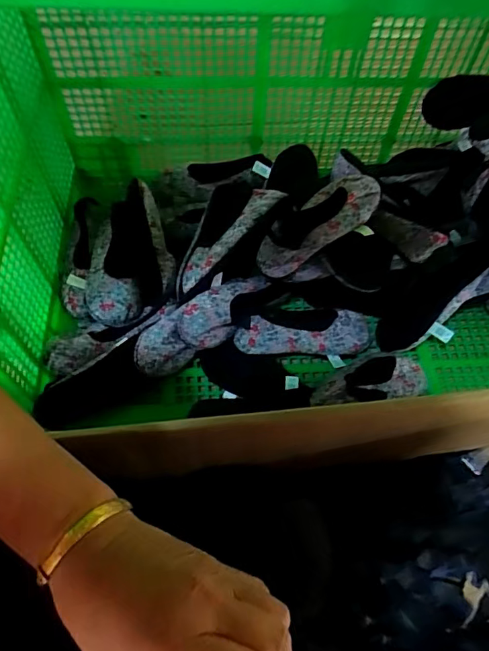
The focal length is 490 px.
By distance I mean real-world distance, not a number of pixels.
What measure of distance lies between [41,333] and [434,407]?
22.45 inches

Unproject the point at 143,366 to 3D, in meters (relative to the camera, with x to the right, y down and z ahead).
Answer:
(-0.149, 0.061, 0.717)

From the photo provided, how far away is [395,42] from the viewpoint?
0.758 metres

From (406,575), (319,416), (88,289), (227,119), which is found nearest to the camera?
(319,416)

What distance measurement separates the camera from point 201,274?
2.423 ft

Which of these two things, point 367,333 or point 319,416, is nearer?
point 319,416

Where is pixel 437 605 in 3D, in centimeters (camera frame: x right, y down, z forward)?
(26.0, 37.7, 65.7)

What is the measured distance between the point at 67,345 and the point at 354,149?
639 mm

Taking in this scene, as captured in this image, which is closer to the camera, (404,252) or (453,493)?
(453,493)

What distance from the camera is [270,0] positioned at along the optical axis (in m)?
0.207

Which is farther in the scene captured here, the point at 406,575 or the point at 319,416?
the point at 406,575

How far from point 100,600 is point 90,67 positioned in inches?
30.23

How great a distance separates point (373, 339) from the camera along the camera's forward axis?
85.2 cm

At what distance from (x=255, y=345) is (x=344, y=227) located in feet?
0.735

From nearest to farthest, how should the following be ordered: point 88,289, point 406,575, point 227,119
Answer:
point 406,575 → point 88,289 → point 227,119

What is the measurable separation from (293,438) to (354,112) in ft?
2.035

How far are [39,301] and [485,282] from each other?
0.712 m

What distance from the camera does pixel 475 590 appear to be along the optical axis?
68.4 centimetres

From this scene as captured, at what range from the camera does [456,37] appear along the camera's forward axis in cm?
77.5

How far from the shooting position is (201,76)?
2.543 feet

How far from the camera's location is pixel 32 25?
687 mm

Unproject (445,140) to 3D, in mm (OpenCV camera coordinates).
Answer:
(383, -354, 931)

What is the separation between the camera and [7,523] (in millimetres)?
247
